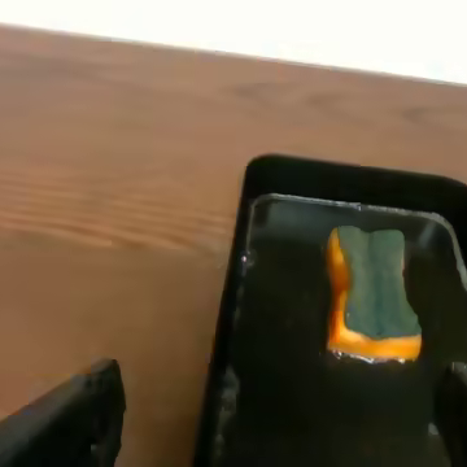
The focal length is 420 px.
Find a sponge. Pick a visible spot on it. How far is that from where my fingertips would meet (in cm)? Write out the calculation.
Where the fingertips would meet: at (277, 383), depth ~ 9.5 cm
Sponge: at (374, 319), depth ~ 25.8 cm
Ahead = object depth - fingertip depth = 25.8 - 9.5 = 16.3 cm
Right of the fingertips ~ 5.8 cm
Down from the fingertips ~ 1.8 cm
Distance = sqrt(ahead**2 + right**2 + down**2) = sqrt(16.3**2 + 5.8**2 + 1.8**2) = 17.4 cm
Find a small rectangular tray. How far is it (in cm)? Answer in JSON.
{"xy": [305, 407], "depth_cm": 24.0}
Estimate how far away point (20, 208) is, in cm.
31.9
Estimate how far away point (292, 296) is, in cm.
29.1
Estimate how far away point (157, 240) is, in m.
0.312
